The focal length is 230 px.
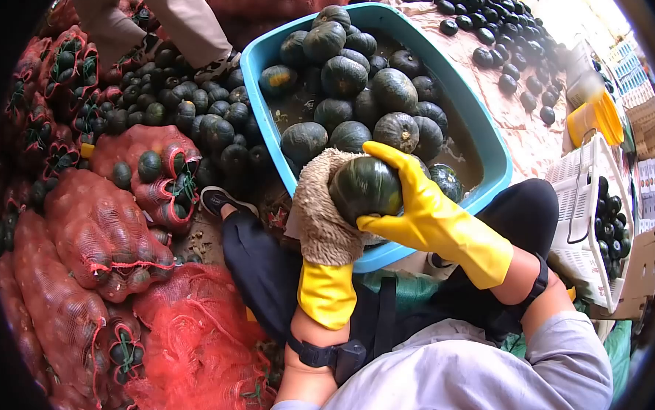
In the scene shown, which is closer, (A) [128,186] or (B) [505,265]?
(B) [505,265]

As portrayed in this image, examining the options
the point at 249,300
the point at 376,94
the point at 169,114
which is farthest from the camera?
the point at 169,114

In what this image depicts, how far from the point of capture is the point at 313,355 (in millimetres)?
258

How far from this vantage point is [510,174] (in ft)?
1.144

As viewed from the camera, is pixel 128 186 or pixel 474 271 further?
pixel 128 186

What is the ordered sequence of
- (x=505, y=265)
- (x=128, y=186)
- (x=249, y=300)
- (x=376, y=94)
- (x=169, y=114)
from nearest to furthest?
(x=505, y=265), (x=249, y=300), (x=376, y=94), (x=128, y=186), (x=169, y=114)

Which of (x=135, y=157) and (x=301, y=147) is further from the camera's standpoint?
(x=135, y=157)

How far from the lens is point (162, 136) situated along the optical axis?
59.0 cm

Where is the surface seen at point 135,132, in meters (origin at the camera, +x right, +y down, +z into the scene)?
(-0.714, -0.265, 0.580)

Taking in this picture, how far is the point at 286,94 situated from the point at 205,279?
0.636 meters

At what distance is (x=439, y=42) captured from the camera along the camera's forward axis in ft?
2.317

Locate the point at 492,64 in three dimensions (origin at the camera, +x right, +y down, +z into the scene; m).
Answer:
(0.729, -0.623, 0.651)

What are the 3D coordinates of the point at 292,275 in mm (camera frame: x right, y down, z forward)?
(-53, 105, 326)

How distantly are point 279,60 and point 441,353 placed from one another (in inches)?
25.37

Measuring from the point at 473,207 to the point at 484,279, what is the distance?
175 millimetres

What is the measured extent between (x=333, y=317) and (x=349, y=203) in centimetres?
15.3

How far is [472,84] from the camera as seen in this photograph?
68.2cm

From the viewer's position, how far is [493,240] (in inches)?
8.86

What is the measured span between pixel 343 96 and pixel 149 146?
0.650m

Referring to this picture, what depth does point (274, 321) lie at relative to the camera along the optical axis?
0.999ft

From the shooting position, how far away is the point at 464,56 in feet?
2.291

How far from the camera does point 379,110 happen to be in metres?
0.372

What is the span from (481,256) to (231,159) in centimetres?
64.4
